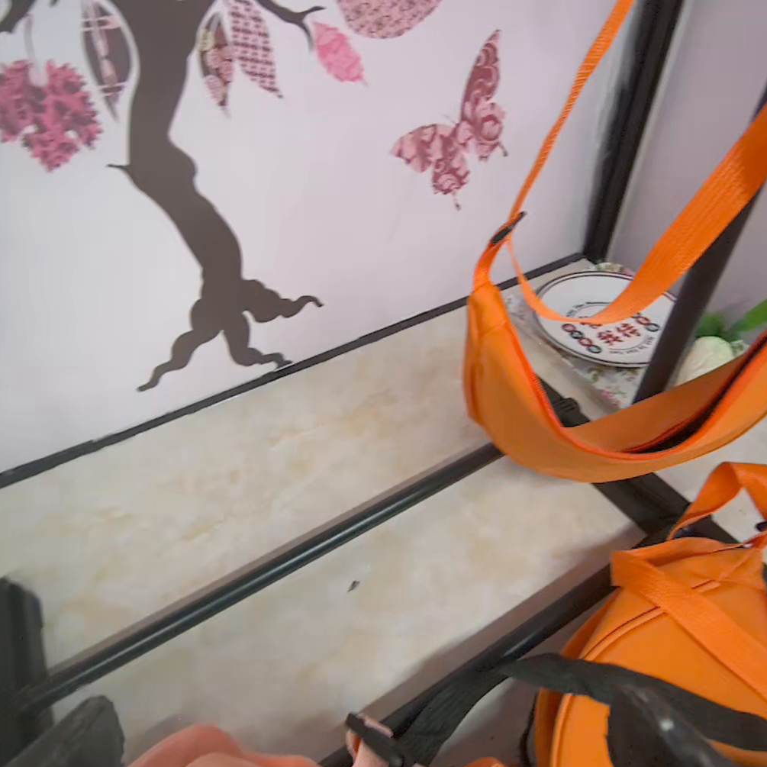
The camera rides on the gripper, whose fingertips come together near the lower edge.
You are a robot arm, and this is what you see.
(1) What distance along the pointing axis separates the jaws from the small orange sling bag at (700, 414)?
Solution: 27.9cm
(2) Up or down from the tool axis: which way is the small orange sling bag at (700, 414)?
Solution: down
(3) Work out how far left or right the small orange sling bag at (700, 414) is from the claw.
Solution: 25.1cm to the right
